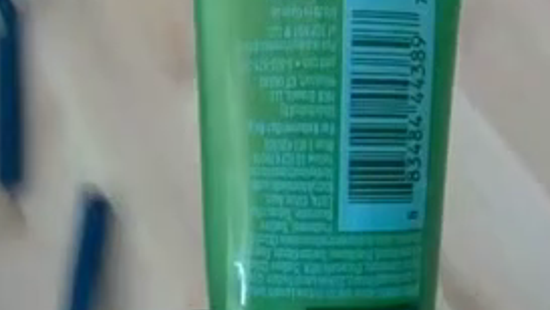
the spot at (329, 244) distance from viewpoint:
9 cm.
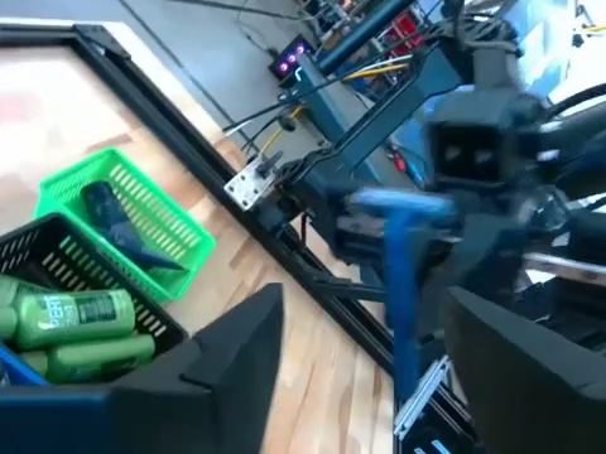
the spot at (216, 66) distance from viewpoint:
311 cm.
